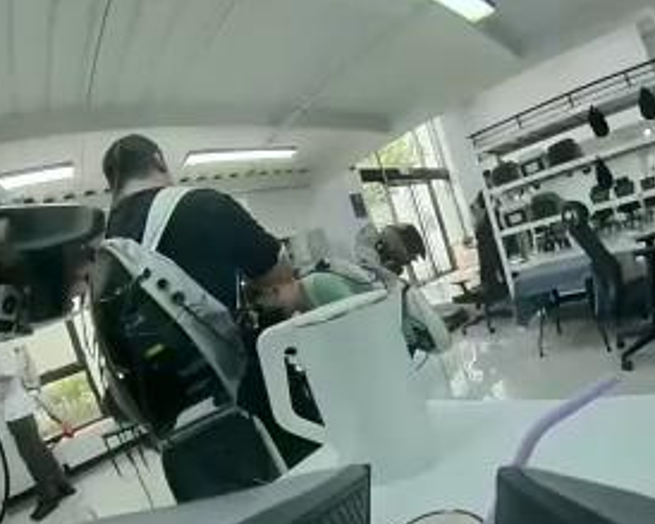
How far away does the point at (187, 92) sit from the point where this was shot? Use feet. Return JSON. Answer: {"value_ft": 9.7}
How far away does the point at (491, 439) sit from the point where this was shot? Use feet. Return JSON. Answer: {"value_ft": 1.4}
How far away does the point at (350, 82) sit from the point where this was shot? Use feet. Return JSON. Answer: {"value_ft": 11.2}
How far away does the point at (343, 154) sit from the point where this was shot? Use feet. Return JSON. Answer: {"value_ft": 16.5}
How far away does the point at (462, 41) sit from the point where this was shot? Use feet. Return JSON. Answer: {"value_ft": 9.7}
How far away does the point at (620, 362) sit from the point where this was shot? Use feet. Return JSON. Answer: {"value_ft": 5.6}
